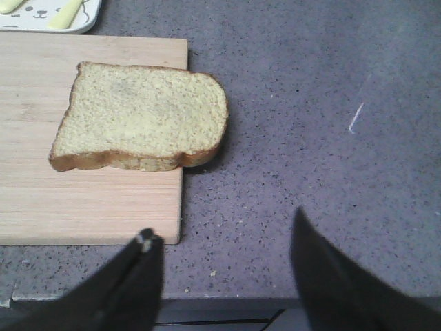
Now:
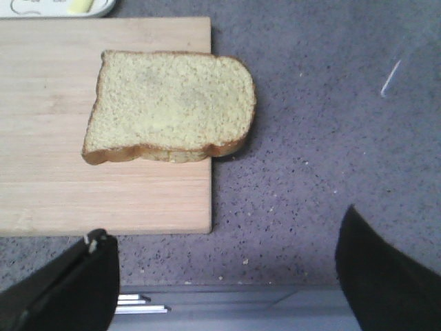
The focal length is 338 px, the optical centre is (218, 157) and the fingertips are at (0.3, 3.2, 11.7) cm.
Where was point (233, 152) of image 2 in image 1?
[204, 162]
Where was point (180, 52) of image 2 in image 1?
[157, 67]
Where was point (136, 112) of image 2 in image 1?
[109, 120]
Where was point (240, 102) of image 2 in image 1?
[213, 115]
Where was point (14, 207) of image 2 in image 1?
out of view
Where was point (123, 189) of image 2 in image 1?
[90, 197]
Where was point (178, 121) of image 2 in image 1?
[150, 129]
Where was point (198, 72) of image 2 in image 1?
[172, 86]
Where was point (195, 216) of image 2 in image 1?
[163, 224]
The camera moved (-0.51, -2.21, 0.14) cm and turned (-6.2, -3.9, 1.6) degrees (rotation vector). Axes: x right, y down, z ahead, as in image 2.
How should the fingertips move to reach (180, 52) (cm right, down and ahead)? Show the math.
Same point in image 1: (157, 67)
Lens distortion: small
Corrected for the turn = (157, 67) rotated by (6.2, 3.9, -1.6) degrees = (176, 29)
Parallax in y = 29 - 52 = -23 px
Pixels from centre = 29 - 157 = -128 px
Depth = (focal length * move down - pixels from centre * move ahead) / parallax = (338 * (-2.21) - (-128) * 0.14) / (-23) = (-746.98 - (-17.92)) / (-23) = -729.06 / (-23) = 31.7 cm
Right of the camera = (x - centre x) * depth / focal length = (180 - 218) * 31.7 / 338 = -3.6 cm
Down from the camera = (y - centre y) * depth / focal length = (52 - 157) * 31.7 / 338 = -9.8 cm
Offset = (right, down, depth) - fingertips = (-3.6, -9.8, 31.7) - (0.3, 3.2, 11.7) = (-3.9, -13.0, 20.0) cm
Would closing now pinch that exact spot? no
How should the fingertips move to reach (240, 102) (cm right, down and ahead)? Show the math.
Same point in image 1: (213, 115)
Lens distortion: small
Corrected for the turn = (213, 115) rotated by (6.2, 3.9, -1.6) degrees = (234, 77)
Parallax in y = 77 - 102 = -25 px
Pixels from centre = 77 - 157 = -80 px
Depth = (focal length * move down - pixels from centre * move ahead) / parallax = (338 * (-2.21) - (-80) * 0.14) / (-25) = (-746.98 - (-11.2)) / (-25) = -735.78 / (-25) = 29.4 cm
Right of the camera = (x - centre x) * depth / focal length = (240 - 218) * 29.4 / 338 = 1.9 cm
Down from the camera = (y - centre y) * depth / focal length = (102 - 157) * 29.4 / 338 = -4.8 cm
Offset = (right, down, depth) - fingertips = (1.9, -4.8, 29.4) - (0.3, 3.2, 11.7) = (1.6, -8.0, 17.7) cm
Would closing now pinch that exact spot? no
